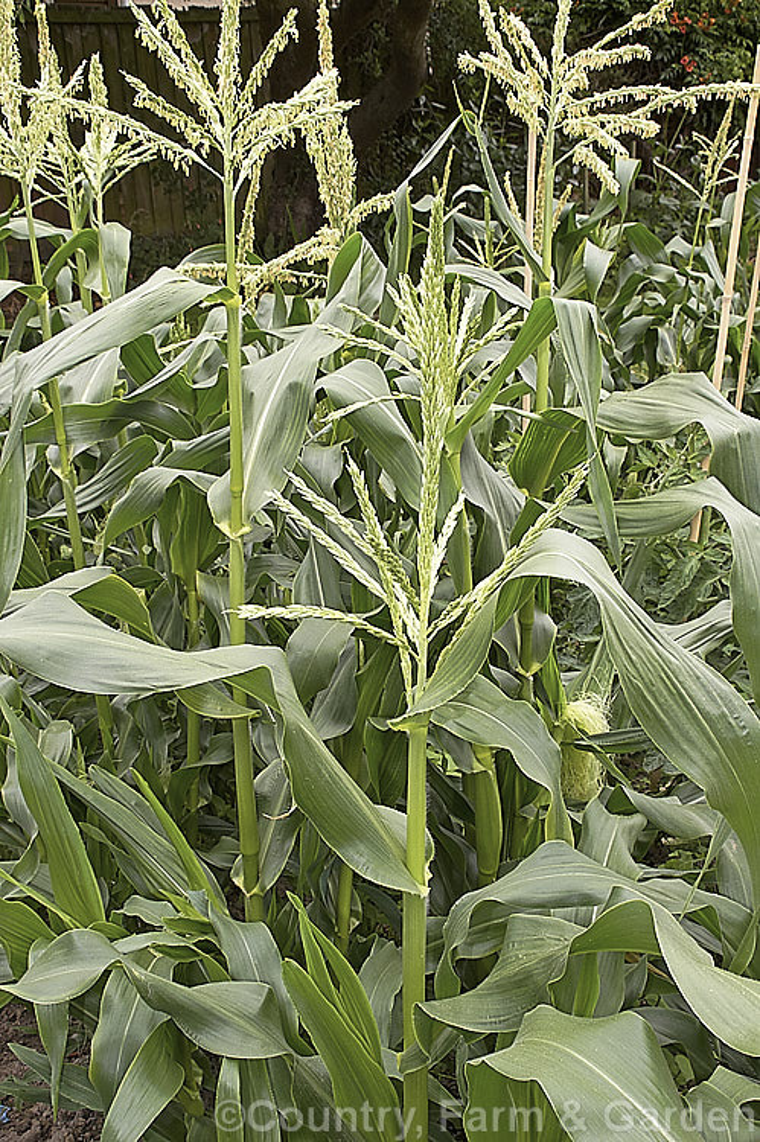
[INFO] more distant: the green corn leaf @ (512, 736) or the bamboo stake @ (529, 235): bamboo stake
[INFO] true distance the plant stem @ (236, 571) to the surface at (145, 847) (feet): 1.0
[INFO] viewer distance to the surface at (753, 832) (feet): 4.5
[INFO] the plant stem @ (236, 571) z-depth (feet): 5.8
[INFO] sensor-to-surface at (268, 568) distance (feet): 6.8
